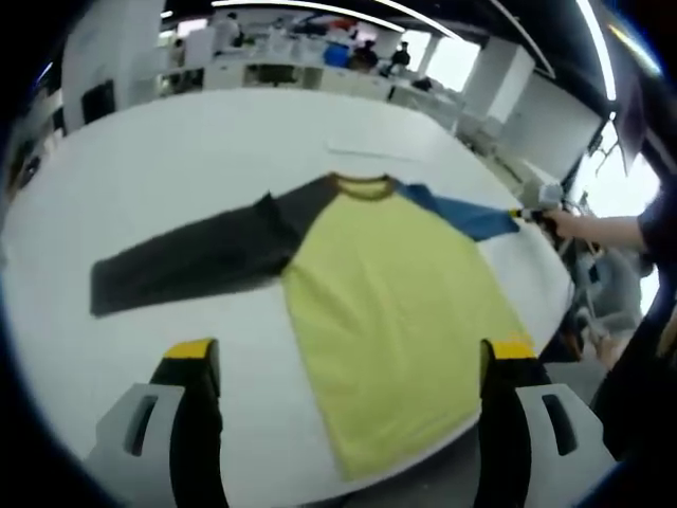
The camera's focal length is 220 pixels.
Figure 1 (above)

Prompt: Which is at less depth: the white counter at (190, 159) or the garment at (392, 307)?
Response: the garment

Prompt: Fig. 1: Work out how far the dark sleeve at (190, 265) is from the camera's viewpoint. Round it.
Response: approximately 23 centimeters

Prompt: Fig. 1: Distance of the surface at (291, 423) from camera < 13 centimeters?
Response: no

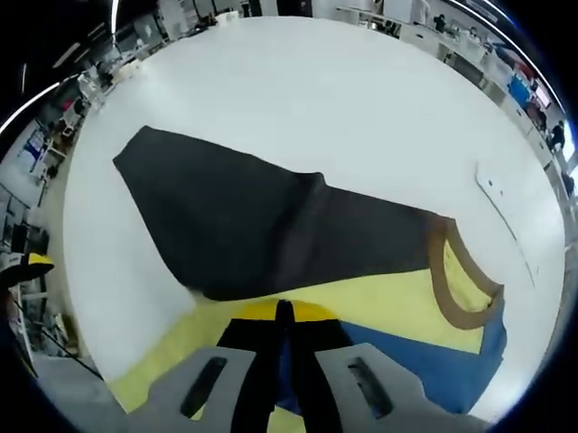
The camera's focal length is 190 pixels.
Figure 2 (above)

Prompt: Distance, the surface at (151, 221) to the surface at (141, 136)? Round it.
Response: approximately 18 centimeters

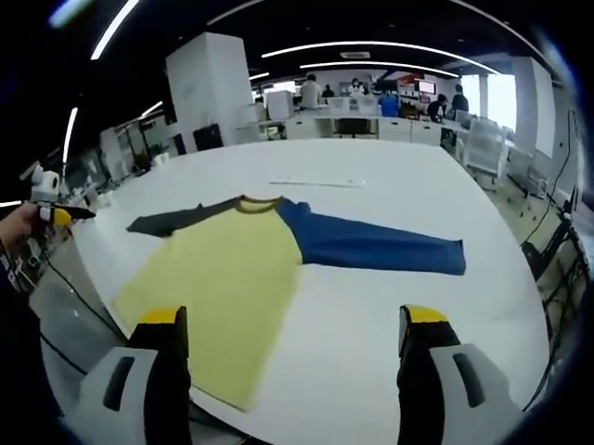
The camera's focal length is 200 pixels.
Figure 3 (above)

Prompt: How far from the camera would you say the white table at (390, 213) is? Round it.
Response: approximately 39 centimeters

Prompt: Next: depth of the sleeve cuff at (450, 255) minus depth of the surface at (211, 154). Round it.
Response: approximately -91 centimeters

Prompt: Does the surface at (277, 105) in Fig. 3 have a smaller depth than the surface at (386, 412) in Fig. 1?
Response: no

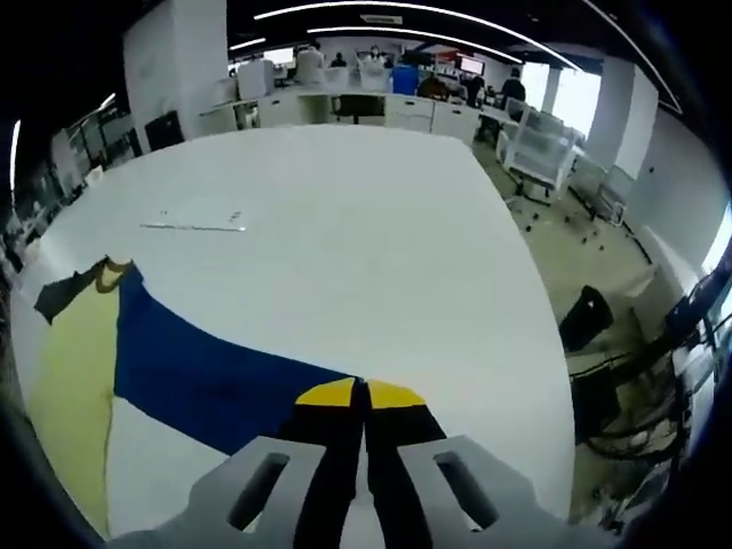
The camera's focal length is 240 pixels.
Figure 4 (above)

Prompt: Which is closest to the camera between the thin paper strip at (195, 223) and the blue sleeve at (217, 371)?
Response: the blue sleeve

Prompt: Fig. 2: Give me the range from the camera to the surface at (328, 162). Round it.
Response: approximately 17 centimeters

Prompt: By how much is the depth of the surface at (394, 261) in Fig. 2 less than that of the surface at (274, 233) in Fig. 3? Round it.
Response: 26 centimeters

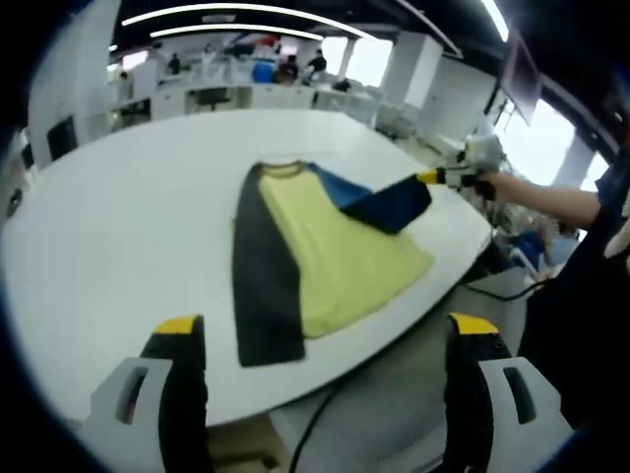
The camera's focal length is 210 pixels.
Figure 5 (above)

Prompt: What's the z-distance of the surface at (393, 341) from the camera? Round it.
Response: approximately 28 centimeters

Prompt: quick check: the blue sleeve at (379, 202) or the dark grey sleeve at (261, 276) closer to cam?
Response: the dark grey sleeve

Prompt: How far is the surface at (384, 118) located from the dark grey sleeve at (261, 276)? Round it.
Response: approximately 358 centimeters

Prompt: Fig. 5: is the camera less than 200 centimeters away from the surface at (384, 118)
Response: no

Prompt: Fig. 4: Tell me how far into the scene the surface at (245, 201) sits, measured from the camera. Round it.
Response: approximately 38 centimeters

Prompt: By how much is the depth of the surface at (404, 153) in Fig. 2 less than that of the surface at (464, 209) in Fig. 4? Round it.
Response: 21 centimeters

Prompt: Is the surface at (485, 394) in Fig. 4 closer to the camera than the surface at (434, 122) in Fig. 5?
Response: yes

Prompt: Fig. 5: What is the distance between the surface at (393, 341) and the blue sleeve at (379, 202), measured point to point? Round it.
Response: approximately 27 centimeters

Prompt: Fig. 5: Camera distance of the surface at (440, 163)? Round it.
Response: approximately 213 centimeters

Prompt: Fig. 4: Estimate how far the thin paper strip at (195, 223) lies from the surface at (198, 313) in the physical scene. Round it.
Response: approximately 20 centimeters

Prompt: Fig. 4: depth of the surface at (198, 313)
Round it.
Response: approximately 23 centimeters

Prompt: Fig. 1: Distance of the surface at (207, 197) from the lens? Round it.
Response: approximately 30 centimeters

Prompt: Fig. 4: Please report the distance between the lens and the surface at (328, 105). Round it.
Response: approximately 234 centimeters

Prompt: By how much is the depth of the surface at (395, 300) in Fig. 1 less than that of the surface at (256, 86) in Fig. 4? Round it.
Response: 130 centimeters

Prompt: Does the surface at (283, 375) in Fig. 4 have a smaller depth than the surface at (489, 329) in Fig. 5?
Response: no

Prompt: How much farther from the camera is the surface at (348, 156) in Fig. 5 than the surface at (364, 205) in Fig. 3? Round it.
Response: 28 centimeters

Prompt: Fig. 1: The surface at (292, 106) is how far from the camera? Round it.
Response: approximately 63 centimeters

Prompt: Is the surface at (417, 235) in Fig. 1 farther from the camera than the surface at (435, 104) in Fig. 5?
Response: no

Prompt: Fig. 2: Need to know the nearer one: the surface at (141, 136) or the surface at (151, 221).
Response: the surface at (151, 221)

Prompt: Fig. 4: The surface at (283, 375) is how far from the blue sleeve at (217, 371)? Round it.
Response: approximately 7 centimeters

